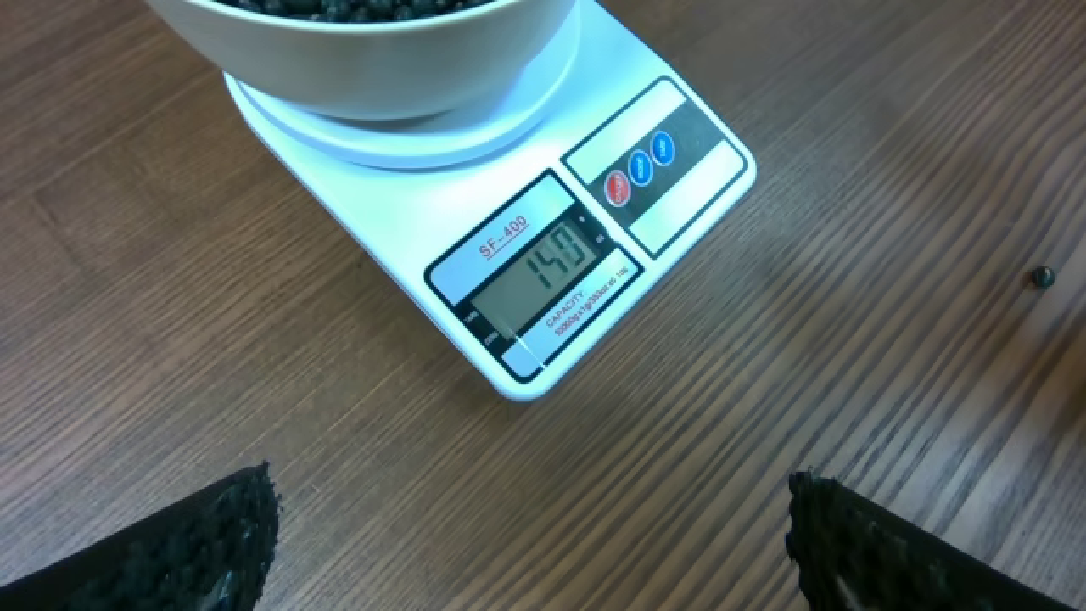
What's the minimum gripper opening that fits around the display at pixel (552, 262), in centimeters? 2.0 cm.
